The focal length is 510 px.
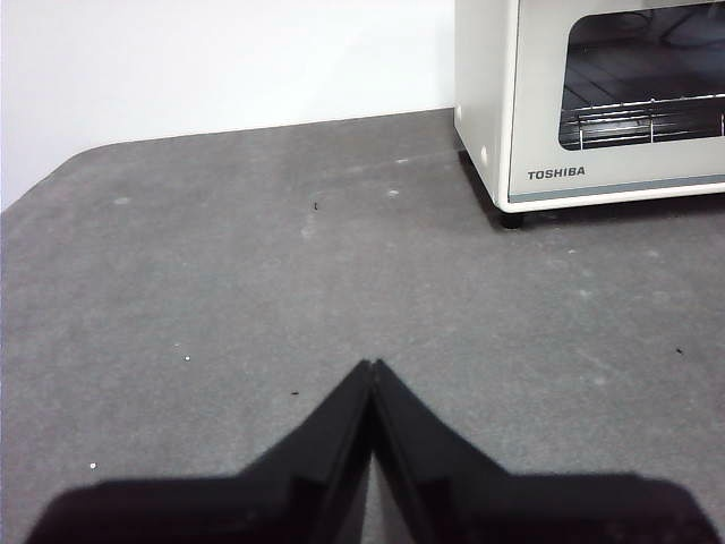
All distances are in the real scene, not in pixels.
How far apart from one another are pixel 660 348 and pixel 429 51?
50.2 centimetres

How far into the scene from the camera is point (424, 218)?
1.475 ft

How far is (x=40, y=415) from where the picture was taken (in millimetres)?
294

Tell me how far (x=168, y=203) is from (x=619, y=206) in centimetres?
42.4

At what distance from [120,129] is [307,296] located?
48.4 cm

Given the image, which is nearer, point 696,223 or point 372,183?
point 696,223

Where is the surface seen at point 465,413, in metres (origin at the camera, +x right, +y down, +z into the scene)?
(0.049, 0.073, 0.267)

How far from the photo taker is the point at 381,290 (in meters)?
0.36

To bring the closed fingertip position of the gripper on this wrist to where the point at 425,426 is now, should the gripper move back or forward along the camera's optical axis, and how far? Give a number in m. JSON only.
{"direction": "back", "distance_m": 0.029}

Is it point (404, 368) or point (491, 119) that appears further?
point (491, 119)

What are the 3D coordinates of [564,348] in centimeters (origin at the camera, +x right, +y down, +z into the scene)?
(11.2, 4.4, 30.0)

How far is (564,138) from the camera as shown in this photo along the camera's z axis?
36.2 cm

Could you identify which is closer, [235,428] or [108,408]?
[235,428]

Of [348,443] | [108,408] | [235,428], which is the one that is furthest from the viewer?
[108,408]

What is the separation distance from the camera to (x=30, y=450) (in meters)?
0.27

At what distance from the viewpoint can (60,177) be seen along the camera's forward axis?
2.041 ft

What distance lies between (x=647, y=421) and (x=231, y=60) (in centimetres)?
61.3

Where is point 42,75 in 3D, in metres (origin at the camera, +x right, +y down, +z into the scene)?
(-0.415, -0.250, 0.651)

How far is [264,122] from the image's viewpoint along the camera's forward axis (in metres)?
0.70

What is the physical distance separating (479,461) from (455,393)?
0.658 ft

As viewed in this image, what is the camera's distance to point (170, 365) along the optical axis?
0.32 metres

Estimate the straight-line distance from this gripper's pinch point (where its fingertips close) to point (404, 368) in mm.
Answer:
178

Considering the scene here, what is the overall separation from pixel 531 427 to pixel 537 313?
9.3 centimetres

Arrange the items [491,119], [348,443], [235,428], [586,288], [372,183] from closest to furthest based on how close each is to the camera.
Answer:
[348,443] < [235,428] < [586,288] < [491,119] < [372,183]

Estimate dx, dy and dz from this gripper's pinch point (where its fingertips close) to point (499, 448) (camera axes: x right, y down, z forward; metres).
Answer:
(0.060, 0.055, 0.125)

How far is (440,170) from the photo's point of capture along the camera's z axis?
53.2cm

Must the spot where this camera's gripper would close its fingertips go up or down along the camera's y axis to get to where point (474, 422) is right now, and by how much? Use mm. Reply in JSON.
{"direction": "down", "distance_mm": 46}
